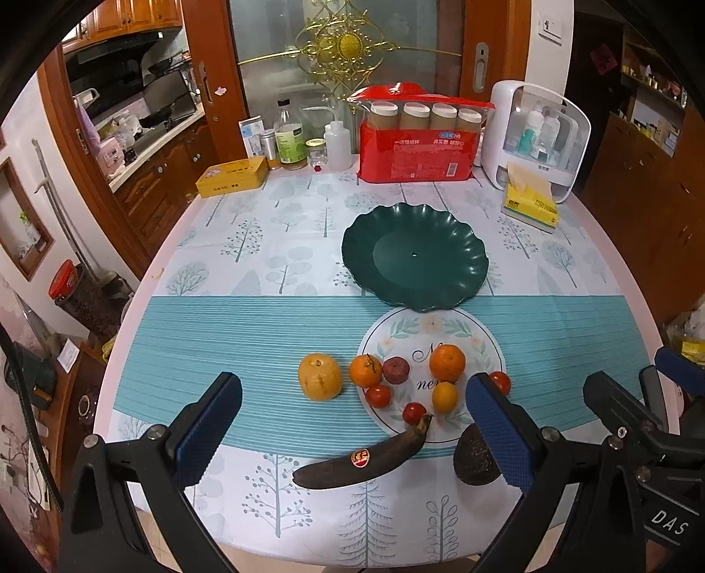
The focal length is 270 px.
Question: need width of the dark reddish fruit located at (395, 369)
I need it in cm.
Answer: Somewhere near 3.2 centimeters.

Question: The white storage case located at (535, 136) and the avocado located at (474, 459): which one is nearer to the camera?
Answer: The avocado.

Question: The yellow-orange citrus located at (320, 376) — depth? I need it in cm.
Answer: 28.1 centimeters, roughly.

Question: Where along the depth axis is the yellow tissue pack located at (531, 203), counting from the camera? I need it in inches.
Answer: It's roughly 18.3 inches from the lens.

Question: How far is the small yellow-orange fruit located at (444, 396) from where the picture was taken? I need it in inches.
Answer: About 11.0 inches from the camera.

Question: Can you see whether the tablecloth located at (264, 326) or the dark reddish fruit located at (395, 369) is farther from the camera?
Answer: The tablecloth is more distant.

